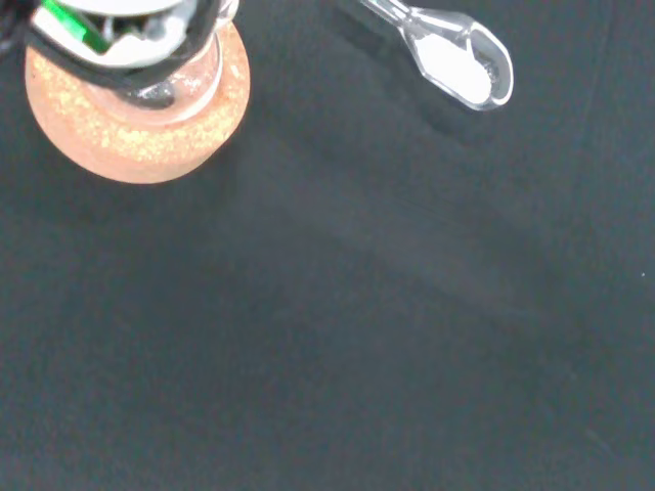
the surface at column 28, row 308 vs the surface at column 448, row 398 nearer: The surface at column 28, row 308.
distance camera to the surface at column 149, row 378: 24.1 centimetres.
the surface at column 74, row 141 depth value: 21.8 centimetres.
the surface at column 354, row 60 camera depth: 30.8 centimetres.
